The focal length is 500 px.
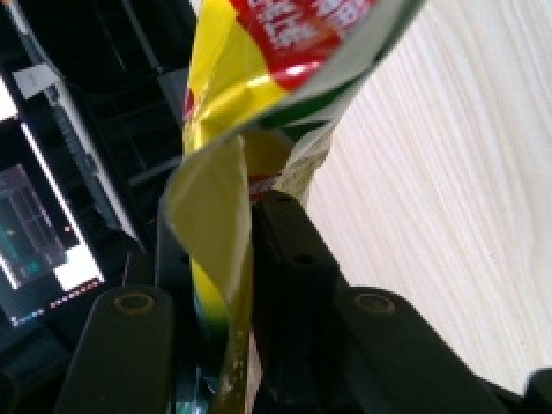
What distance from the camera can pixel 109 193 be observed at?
1451 millimetres

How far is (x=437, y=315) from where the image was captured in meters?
0.44

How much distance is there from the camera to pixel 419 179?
0.38 metres

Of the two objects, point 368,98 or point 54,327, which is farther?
point 54,327

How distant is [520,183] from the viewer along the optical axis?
302 mm

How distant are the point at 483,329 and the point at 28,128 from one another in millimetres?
1598

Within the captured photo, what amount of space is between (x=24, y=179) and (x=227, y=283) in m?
1.75

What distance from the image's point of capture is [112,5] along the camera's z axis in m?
1.37

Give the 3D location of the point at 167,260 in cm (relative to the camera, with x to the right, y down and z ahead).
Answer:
(-1.9, 0.9, 8.6)

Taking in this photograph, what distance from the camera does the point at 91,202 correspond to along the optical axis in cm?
173.0

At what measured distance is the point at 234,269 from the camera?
0.07 metres

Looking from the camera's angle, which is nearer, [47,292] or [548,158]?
[548,158]

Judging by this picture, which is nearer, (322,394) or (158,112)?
(322,394)

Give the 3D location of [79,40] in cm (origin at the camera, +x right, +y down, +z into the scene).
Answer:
(-46.3, -39.4, 114.1)

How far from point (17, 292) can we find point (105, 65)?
946 millimetres

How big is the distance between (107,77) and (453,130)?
1.01 metres

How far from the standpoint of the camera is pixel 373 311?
7.8cm

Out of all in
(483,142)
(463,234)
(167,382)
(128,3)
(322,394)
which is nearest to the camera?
(167,382)

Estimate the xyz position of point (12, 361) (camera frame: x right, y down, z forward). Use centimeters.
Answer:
(-112.7, 66.6, 197.5)

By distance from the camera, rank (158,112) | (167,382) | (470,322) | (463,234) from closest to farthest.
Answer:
1. (167,382)
2. (463,234)
3. (470,322)
4. (158,112)

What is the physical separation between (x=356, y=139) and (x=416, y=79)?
0.09 m

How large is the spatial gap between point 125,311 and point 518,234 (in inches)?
11.70

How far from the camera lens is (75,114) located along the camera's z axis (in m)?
1.31
